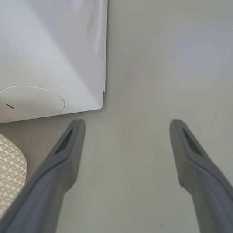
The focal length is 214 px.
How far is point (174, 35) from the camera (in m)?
0.477
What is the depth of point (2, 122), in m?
0.425
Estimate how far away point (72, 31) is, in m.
0.299
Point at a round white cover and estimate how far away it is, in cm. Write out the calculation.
Position in the image: (31, 99)
Endpoints: (0, 90), (62, 110)
Size in pixels = √((62 - 0)² + (110 - 90)²) = 65 px
Real size ≈ 10.6 cm
Distance from the camera = focal length × real size / size in pixels = 214 × 10.6 / 65 = 34.9 cm
